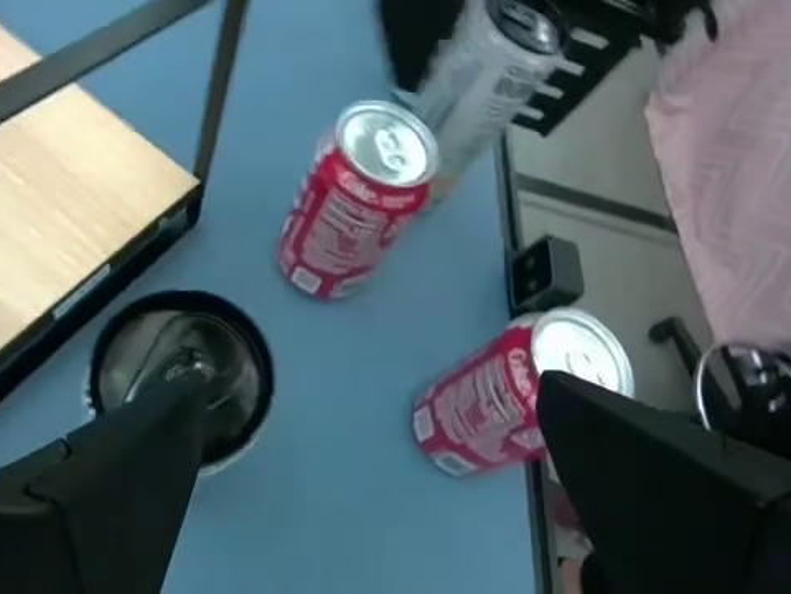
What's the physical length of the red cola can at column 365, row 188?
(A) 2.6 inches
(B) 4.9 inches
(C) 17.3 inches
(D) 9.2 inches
(B) 4.9 inches

